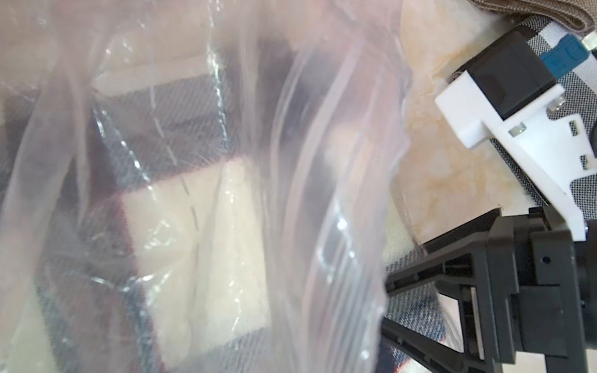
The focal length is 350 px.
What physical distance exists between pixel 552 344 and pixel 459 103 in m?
0.106

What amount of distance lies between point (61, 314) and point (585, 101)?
0.405 metres

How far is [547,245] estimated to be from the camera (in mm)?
141

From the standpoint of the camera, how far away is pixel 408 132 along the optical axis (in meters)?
0.295

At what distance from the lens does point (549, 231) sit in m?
0.145

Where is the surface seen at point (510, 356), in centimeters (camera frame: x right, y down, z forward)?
(8.5, 6.5, 13.4)

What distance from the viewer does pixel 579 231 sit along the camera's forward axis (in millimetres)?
154

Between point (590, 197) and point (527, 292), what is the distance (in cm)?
19.6

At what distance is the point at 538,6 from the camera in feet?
1.017

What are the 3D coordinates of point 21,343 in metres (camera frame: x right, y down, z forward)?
(-0.136, 0.072, 0.165)

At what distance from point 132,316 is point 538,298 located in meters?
0.194

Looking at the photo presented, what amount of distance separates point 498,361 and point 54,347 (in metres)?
0.208

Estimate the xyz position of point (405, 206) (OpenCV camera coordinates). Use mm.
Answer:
(85, 16, 277)

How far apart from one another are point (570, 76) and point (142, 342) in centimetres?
37.5

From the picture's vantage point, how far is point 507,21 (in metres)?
0.351

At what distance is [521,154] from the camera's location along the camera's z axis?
0.555ft

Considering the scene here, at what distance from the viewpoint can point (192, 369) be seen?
18.2 centimetres

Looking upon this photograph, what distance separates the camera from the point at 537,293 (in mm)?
139
